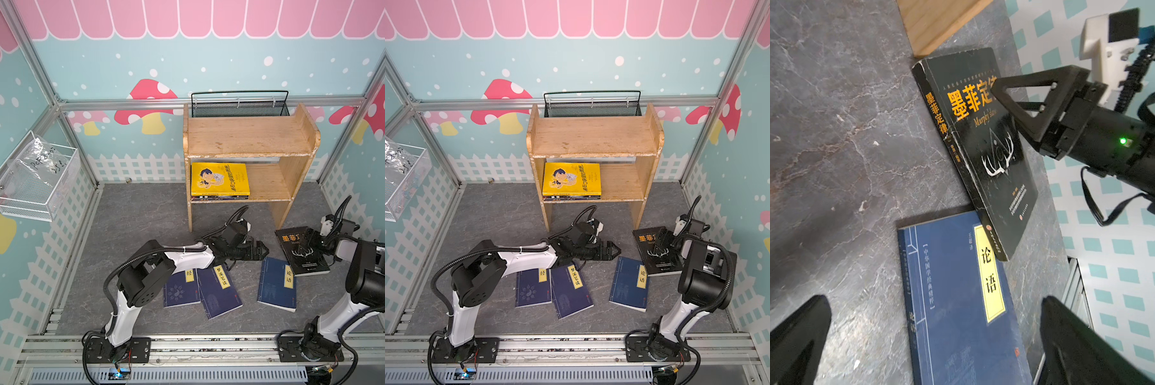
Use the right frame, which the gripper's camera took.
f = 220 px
Question: to get to the black book at <988, 150>, which way does the gripper go and how far on each axis
Answer: The black book at <988, 150> is 6.6 centimetres right, 1.1 centimetres up and 17.7 centimetres forward.

